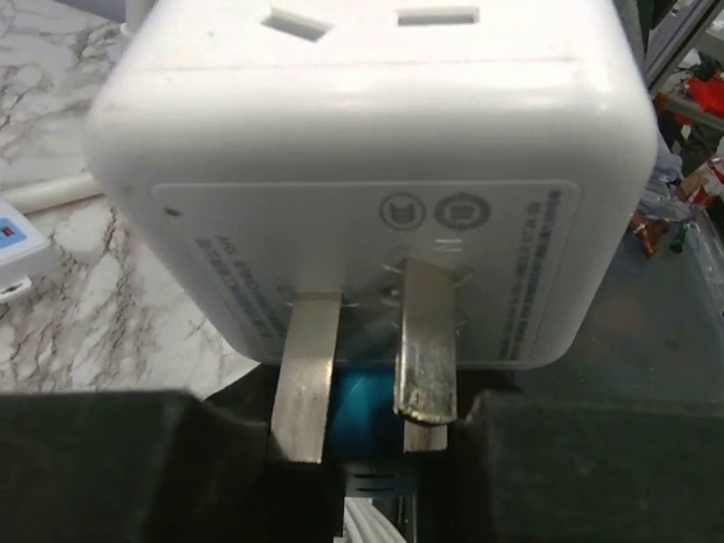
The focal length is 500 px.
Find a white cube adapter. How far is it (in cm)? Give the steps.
Location: (333, 106)
Opposite edges: (87, 149), (655, 149)
Size in pixels = 655 - 87 = 568 px
Actual size ≈ 5.6 cm
Depth = focal length * actual size / size in pixels = 500 * 5.6 / 568 = 4.9 cm
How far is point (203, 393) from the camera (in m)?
0.441
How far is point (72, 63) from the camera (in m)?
0.652
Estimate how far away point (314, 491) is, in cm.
5.5
